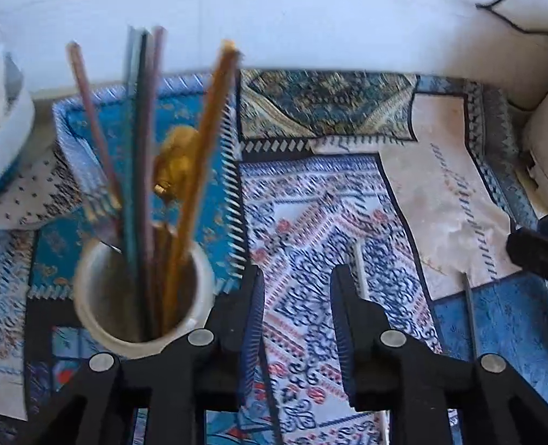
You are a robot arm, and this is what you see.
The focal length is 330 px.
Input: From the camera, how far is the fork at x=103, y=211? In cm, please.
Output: 20.0 cm
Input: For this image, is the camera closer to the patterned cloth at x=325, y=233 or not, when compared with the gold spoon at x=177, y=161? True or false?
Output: false
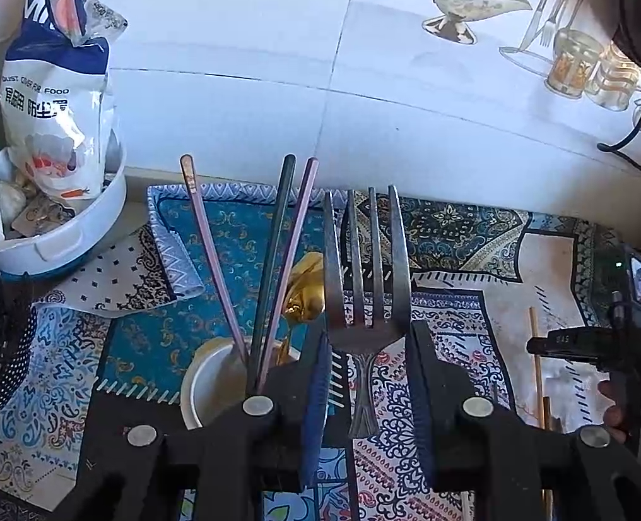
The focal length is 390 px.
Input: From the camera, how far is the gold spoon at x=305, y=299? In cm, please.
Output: 24.8 cm
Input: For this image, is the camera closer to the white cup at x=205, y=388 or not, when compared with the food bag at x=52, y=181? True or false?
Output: true
